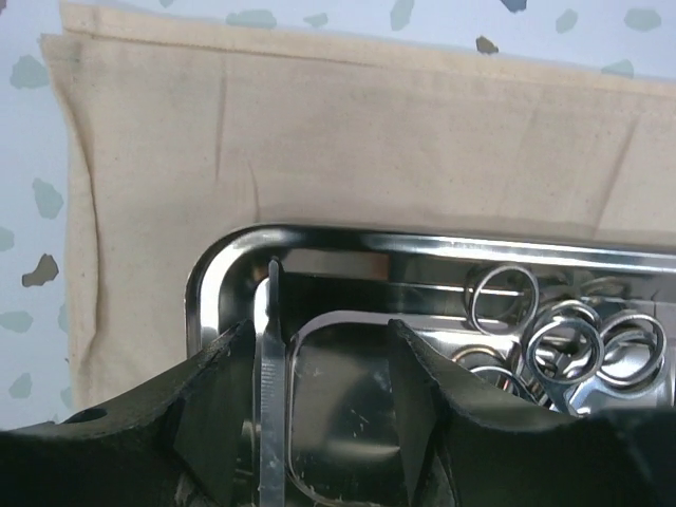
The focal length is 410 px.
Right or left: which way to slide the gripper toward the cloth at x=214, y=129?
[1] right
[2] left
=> 2
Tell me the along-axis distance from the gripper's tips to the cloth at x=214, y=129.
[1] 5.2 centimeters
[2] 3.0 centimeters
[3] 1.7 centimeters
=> 1
